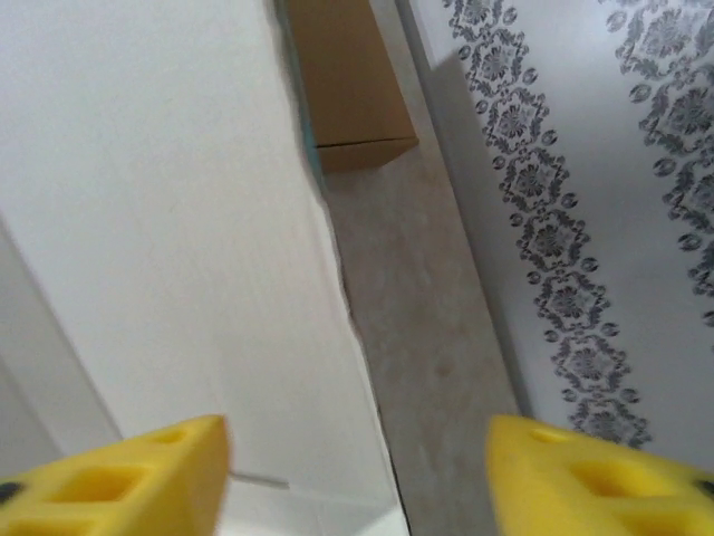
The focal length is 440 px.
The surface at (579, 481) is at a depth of 6.8 cm.
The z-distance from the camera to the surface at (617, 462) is 7.1 cm.
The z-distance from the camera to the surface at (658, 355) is 35.5 cm.
